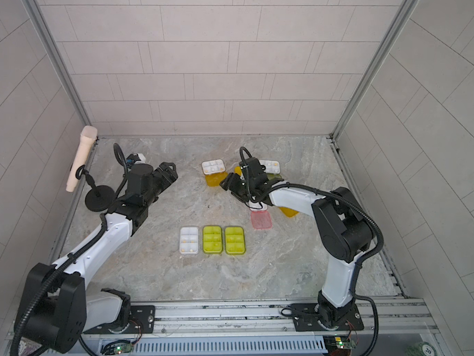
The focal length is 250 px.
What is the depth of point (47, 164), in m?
0.901
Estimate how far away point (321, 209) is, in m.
0.516
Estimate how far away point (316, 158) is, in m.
1.149
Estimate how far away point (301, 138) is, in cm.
123.3
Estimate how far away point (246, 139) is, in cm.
122.6
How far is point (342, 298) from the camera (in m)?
0.610
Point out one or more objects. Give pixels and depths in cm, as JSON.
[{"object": "clear white pillbox", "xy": [188, 234], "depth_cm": 89.8}, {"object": "pink pillbox", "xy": [260, 219], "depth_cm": 95.4}, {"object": "black microphone stand", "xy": [98, 198], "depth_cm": 98.7}, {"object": "beige microphone", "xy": [89, 133], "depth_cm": 79.4}]
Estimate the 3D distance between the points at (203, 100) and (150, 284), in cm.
74.0
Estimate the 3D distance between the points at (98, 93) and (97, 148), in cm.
26.2
